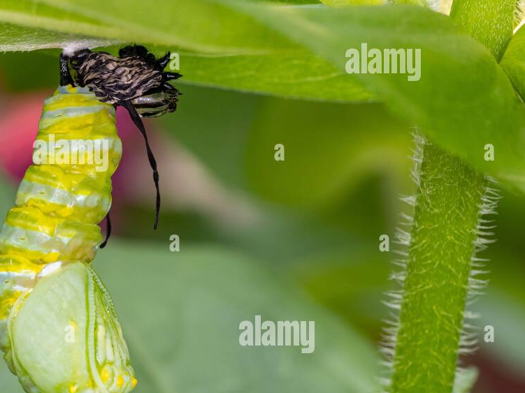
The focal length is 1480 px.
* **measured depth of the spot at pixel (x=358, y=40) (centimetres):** 11.3
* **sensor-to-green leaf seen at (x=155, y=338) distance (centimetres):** 19.1
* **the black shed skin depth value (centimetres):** 14.3
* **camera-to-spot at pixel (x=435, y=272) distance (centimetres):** 12.9
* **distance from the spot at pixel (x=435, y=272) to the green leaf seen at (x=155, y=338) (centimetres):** 6.6
